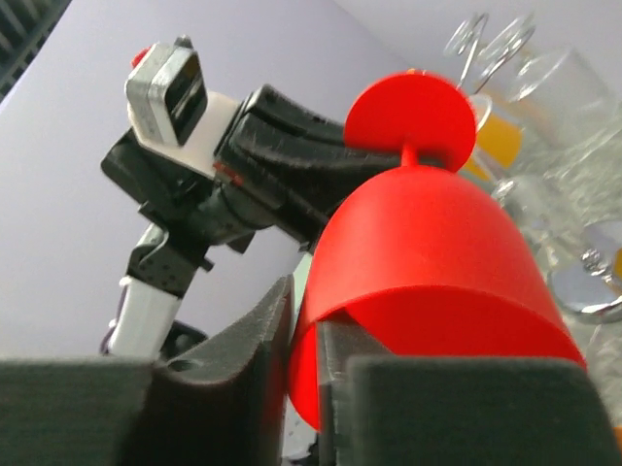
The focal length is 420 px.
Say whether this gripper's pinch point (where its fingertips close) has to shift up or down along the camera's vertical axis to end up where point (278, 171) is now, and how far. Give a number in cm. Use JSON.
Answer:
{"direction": "up", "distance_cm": 5.6}

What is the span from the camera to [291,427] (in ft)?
2.149

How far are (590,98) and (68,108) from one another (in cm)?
86.2

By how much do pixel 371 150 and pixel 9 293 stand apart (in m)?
0.854

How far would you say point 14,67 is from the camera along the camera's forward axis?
304.9 cm

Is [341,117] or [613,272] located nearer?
[613,272]

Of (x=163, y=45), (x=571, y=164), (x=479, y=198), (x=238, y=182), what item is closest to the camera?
(x=479, y=198)

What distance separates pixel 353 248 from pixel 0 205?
0.917m

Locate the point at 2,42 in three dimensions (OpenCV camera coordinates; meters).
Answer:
(-2.182, -1.351, 3.002)

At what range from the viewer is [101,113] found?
0.841 m

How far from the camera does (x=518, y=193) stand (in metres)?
0.370

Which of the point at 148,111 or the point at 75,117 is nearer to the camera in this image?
the point at 148,111

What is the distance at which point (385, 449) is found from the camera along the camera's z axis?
0.030 m

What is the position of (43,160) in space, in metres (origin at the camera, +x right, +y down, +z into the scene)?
(-0.516, -0.140, 0.820)

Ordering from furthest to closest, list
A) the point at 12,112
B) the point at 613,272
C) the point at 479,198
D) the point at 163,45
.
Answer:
the point at 12,112 → the point at 613,272 → the point at 163,45 → the point at 479,198

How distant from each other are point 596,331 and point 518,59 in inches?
13.80

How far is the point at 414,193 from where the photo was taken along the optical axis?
0.426ft

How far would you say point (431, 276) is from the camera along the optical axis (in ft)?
0.329

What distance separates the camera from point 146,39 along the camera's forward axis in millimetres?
851

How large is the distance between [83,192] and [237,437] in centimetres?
90.5

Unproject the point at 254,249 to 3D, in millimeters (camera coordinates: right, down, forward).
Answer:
(-123, 35, 921)

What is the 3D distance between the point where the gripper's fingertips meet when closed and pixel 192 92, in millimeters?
161

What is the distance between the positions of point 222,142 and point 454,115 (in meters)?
0.146

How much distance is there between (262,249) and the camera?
3.041 feet

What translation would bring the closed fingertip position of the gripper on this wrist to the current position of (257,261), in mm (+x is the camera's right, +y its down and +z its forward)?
(-115, 44, 776)

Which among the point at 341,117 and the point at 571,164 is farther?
the point at 341,117

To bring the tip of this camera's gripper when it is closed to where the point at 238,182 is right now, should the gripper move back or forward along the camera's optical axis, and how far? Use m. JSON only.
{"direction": "forward", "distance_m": 0.119}
